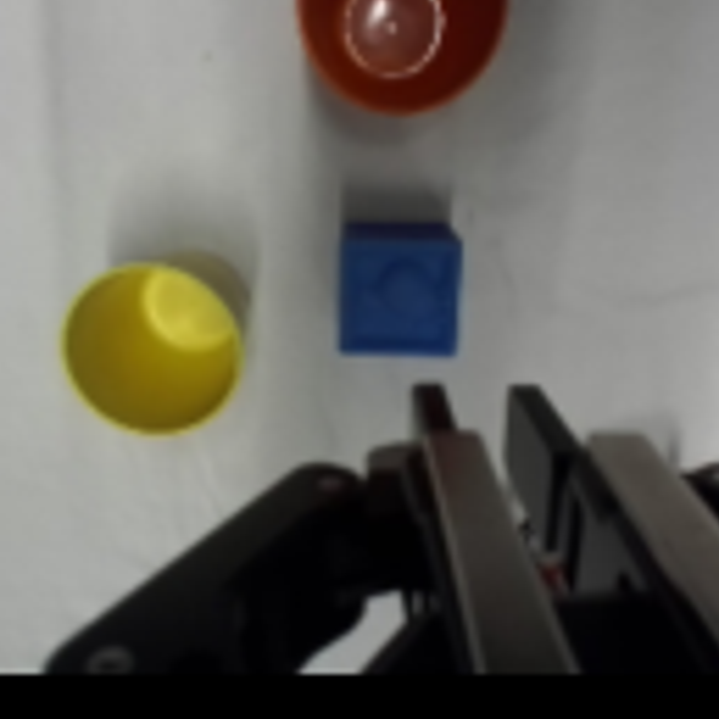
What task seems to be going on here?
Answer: A robot gripper seems to be getting ready to pick up a block, perhaps to put it in a cup.
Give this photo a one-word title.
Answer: Gripper
Work out how far the yellow cup at column 153, row 348 is from the orange-red cup at column 398, row 36.
Answer: 20.5 centimetres
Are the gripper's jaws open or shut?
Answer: The gripper's jaws are open, with a gap between them.
